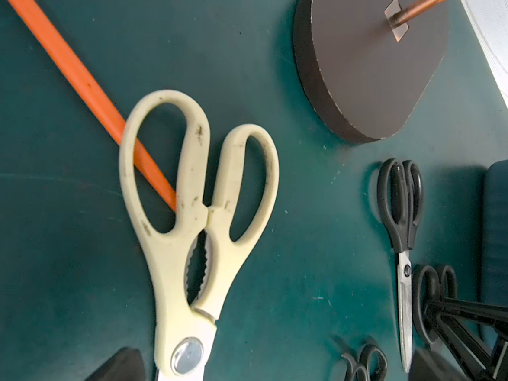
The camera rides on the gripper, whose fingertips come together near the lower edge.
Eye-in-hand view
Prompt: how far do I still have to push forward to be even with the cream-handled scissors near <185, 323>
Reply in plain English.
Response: Ignoring sideways offset, the cream-handled scissors near <185, 323> are ahead of the fingertips along the gripper's axis by 3.0 cm.

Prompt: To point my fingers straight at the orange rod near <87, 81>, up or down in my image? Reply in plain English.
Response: To aim directly at the orange rod near <87, 81>, the end effector must shift, in its own camera frame, up.

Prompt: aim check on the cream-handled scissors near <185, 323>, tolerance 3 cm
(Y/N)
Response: N

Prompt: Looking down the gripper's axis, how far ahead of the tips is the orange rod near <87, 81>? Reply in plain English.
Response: The forward offset of the orange rod near <87, 81> from the gripper's fingertips along the approach axis is 6.3 cm.

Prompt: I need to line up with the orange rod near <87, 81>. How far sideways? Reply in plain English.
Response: The left-right offset of the orange rod near <87, 81> with respect to the end effector is 7.7 cm left.

